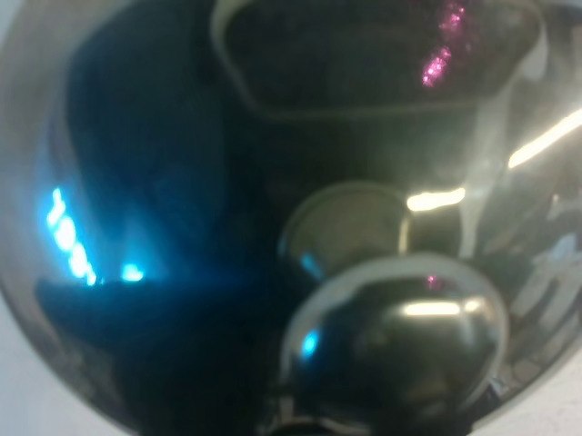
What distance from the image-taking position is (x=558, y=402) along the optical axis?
0.193 meters

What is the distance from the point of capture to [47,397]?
18.3 centimetres

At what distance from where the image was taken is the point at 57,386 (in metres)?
0.182

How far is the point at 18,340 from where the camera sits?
0.180m

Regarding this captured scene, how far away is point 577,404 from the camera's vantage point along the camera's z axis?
19.4 centimetres

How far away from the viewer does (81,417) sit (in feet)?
0.603

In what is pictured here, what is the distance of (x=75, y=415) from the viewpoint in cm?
18.4

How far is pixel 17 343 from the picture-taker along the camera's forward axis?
0.591ft
